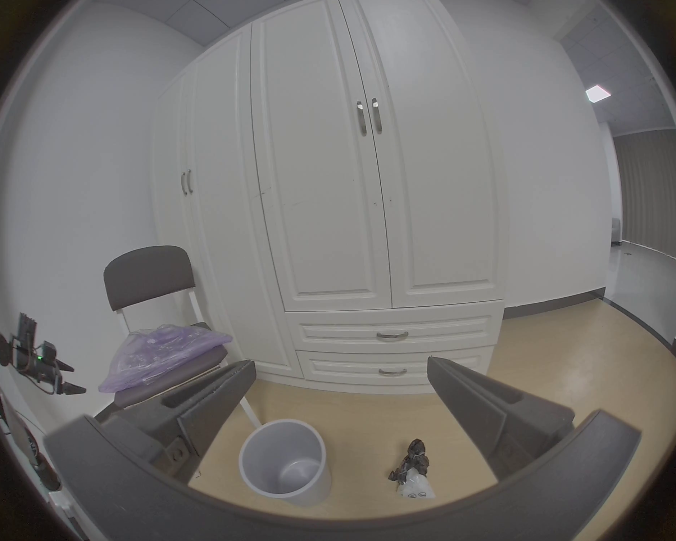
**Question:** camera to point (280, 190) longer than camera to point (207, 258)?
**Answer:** no

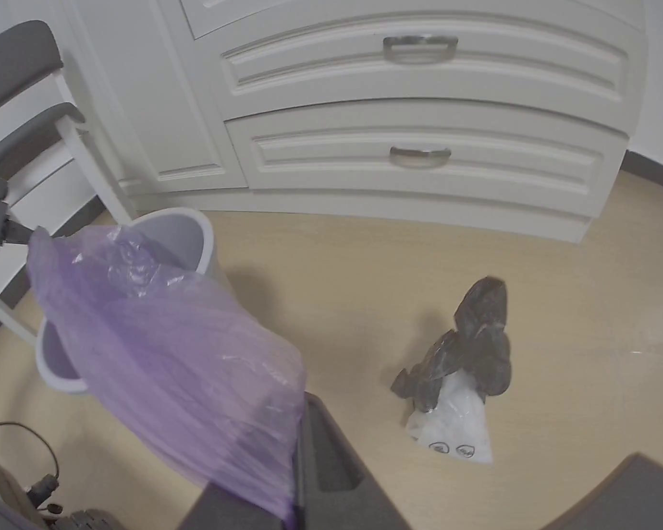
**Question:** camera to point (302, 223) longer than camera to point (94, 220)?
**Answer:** no

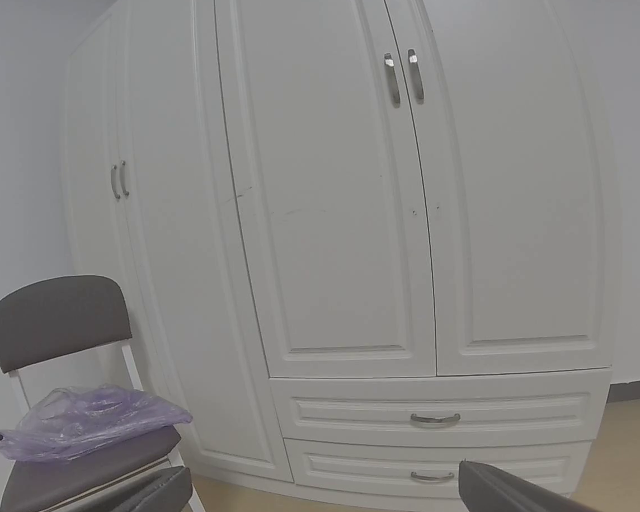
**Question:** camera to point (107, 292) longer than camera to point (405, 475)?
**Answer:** yes

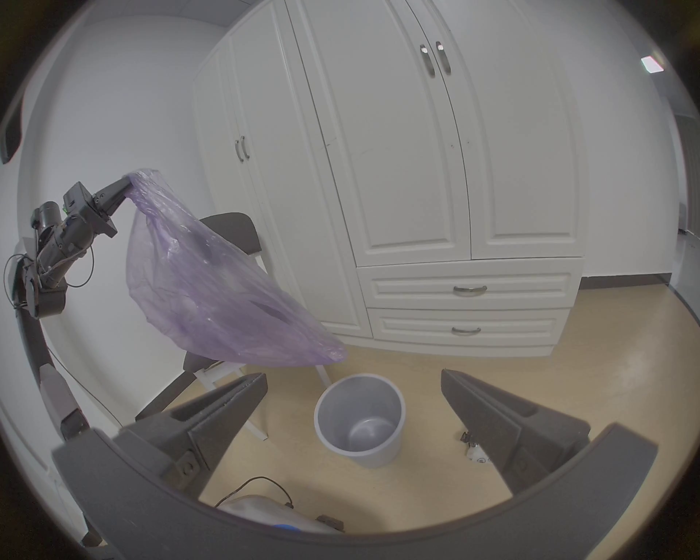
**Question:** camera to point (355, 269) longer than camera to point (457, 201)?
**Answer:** yes

